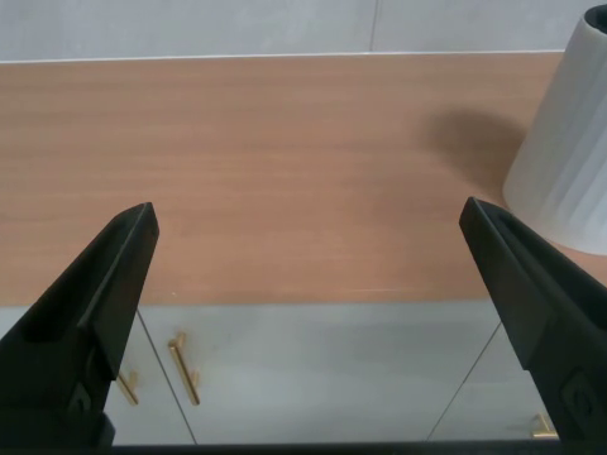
depth of the point at (130, 176)
I need it in centimetres. Digits only. 50.3
Say the depth of the point at (482, 111). I need it in centimetres. Digits only. 63.8
please estimate depth for the point at (210, 78)
I need it in centimetres. Digits only. 70.5
depth check: the point at (290, 231) vs the point at (414, 43), which is farther point at (414, 43)
Depth to the point at (183, 359), please. I need it in centimetres. Digits only. 45.7
If I'm looking through this camera, how far away is the point at (38, 36), in centimetres? Digits only. 75.1
Give an estimate of the distance between the point at (482, 111) and the point at (130, 176). I need it in centimetres. Digits only. 52.0
Checking: how far is the point at (38, 36) from the point at (210, 78), in centimetres? Digits only. 36.5
